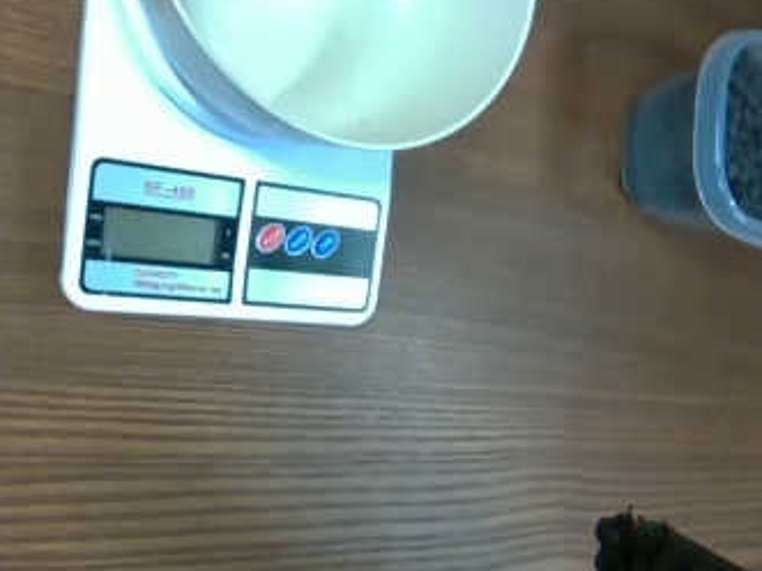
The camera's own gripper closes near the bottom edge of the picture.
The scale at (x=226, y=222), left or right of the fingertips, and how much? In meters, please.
0.019m to the left.
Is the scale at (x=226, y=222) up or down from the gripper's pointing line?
Shift down.
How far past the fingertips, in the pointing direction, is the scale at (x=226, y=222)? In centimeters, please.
It's 23.7cm.
